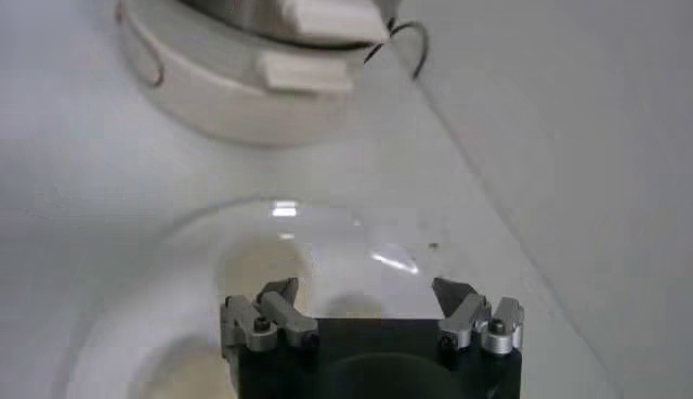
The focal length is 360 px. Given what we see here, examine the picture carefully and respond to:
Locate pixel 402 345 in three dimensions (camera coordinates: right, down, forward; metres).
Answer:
(0.022, 0.060, 0.152)

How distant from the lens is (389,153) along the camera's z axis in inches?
19.97

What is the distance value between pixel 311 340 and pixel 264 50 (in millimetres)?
251

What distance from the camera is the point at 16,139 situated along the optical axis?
0.33m

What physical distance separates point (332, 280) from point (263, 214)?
0.09 meters

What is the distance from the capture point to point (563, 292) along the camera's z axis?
18.49 inches

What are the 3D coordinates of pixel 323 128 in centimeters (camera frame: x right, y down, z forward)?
(-3.3, -9.2, 44.0)

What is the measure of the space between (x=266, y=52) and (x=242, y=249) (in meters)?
0.17

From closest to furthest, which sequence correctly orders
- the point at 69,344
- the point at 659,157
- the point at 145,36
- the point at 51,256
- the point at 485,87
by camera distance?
the point at 69,344, the point at 51,256, the point at 145,36, the point at 659,157, the point at 485,87

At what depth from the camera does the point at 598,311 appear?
436 millimetres

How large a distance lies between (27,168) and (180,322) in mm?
200

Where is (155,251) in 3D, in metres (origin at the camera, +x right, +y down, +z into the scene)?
(-0.173, 0.042, 0.316)

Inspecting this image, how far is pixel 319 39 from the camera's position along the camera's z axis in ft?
1.03

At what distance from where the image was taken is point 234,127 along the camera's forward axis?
1.253ft

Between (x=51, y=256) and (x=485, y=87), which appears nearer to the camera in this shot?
(x=51, y=256)

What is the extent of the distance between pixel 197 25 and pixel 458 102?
1.329ft

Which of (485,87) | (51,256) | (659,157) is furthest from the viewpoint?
(485,87)

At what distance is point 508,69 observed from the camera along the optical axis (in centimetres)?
49.0

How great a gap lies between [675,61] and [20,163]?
617 mm

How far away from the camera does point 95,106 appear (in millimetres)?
376

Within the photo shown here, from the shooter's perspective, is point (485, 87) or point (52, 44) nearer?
point (52, 44)

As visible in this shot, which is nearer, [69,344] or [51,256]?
[69,344]

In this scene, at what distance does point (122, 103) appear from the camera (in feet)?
1.28
